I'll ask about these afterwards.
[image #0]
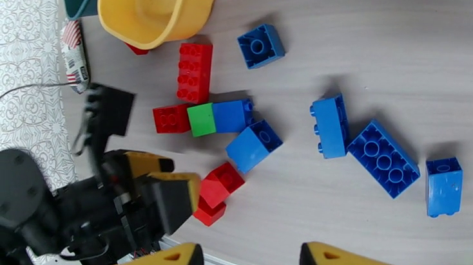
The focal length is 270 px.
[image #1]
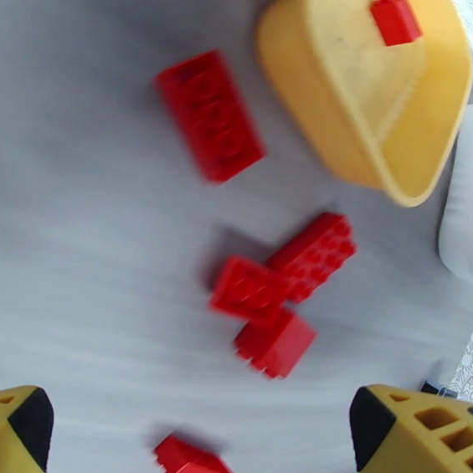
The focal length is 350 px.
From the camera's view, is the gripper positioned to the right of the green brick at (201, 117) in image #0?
yes
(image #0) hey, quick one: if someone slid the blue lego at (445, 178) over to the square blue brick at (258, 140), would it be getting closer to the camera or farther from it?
farther
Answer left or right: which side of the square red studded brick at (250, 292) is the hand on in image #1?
left
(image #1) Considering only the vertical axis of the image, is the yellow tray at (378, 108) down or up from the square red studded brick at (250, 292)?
up
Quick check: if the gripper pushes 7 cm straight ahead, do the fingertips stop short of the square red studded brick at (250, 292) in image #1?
yes
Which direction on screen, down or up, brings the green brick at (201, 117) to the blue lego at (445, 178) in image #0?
down
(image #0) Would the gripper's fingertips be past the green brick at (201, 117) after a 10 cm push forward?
no
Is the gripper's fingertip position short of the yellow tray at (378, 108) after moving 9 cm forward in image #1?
yes
